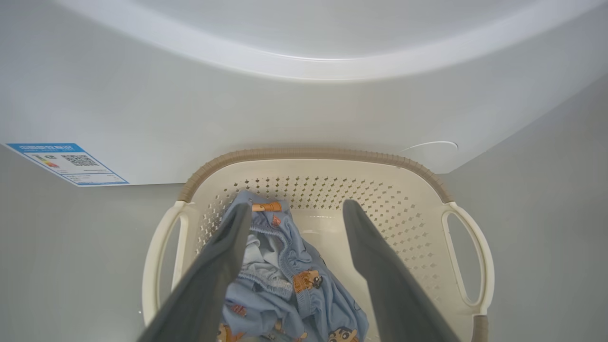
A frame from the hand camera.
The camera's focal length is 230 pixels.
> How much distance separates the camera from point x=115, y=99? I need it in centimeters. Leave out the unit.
17.1
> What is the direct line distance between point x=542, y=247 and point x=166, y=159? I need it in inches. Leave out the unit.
23.6
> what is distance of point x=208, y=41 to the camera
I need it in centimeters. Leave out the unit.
15.1
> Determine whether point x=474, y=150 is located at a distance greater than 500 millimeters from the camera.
No
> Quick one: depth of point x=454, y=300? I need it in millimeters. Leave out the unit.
229
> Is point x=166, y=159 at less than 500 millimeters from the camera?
Yes
